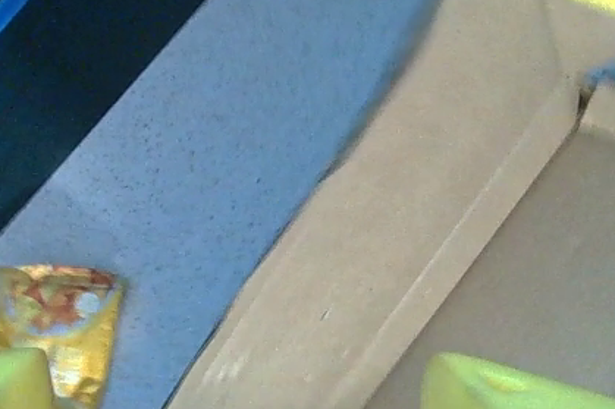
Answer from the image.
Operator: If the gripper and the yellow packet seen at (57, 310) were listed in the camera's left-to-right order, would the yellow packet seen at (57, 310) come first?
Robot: yes
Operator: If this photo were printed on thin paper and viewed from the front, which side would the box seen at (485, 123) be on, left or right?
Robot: right
